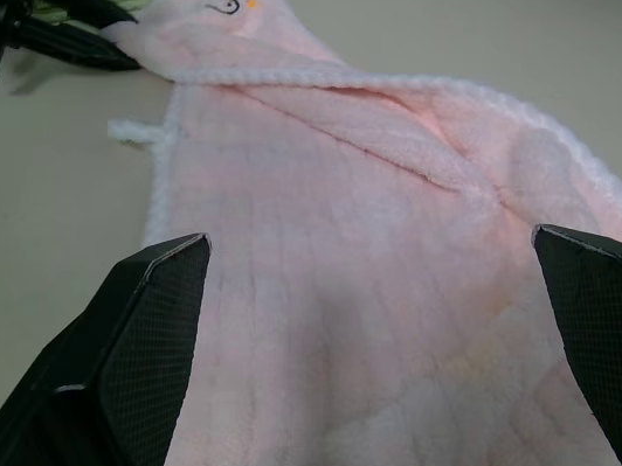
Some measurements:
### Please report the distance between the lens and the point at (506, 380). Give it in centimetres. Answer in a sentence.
The z-distance from the camera to the point at (506, 380) is 14.7 centimetres.

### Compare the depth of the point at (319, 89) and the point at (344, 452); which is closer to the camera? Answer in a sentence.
Measured from the camera, the closer of the point at (319, 89) and the point at (344, 452) is the point at (344, 452).

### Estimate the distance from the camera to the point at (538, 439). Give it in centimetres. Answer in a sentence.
In camera coordinates, the point at (538, 439) has a depth of 13.3 centimetres.

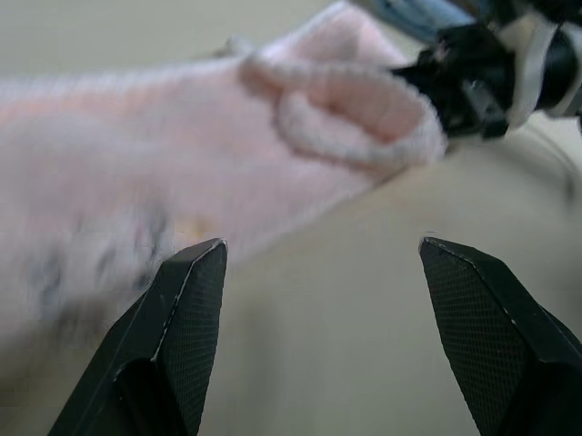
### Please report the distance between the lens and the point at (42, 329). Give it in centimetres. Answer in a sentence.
The z-distance from the camera to the point at (42, 329) is 10.8 centimetres.

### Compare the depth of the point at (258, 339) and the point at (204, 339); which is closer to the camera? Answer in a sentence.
Measured from the camera, the closer of the point at (258, 339) and the point at (204, 339) is the point at (204, 339).

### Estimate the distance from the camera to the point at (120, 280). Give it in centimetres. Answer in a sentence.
In camera coordinates, the point at (120, 280) has a depth of 12.3 centimetres.

